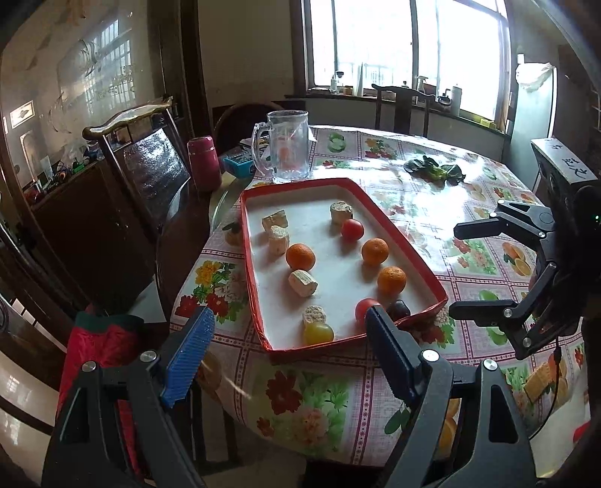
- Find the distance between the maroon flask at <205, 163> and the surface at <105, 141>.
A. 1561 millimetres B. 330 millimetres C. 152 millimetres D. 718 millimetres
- B
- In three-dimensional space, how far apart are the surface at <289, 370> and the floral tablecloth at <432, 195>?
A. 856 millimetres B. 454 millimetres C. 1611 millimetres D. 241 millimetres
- B
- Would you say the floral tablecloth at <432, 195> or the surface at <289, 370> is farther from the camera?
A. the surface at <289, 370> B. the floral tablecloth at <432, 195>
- B
